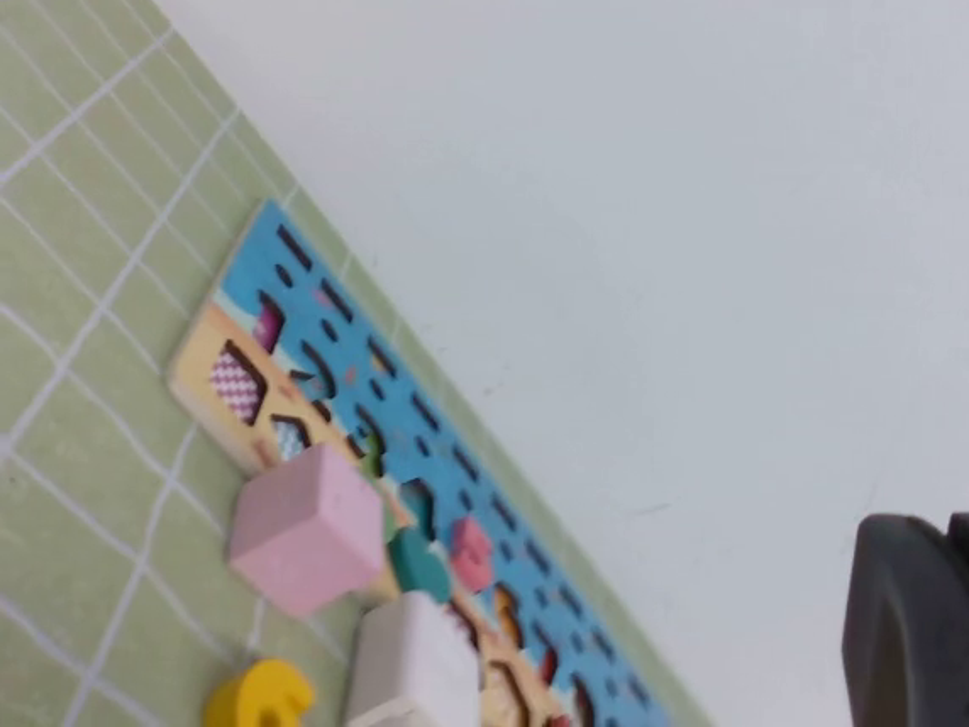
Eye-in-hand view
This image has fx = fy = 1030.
### Does moving the pink cube @ (x=471, y=549) a short way to the right in the image take it farther from the pink block @ (x=307, y=544)?
[A] yes
[B] no
A

### If the wrist camera were rolled a half turn about its viewing axis before the shot, which side of the pink block @ (x=307, y=544) would the pink cube @ (x=471, y=549) appear on, left or right?
[A] right
[B] left
B

### Would a depth camera at this viewpoint give the pink block @ (x=307, y=544) a lesser depth reading than the pink cube @ (x=471, y=549)?
[A] yes
[B] no
A

### With focus locked on the pink cube @ (x=471, y=549), does the pink block @ (x=307, y=544) sit behind the focus or in front of the focus?
[A] in front of the focus
[B] behind the focus
A

### If you cropped rows off the top of the photo one at a time, which of the white cube @ (x=415, y=663) or the pink block @ (x=307, y=544) would disappear first?
[A] the white cube
[B] the pink block
B

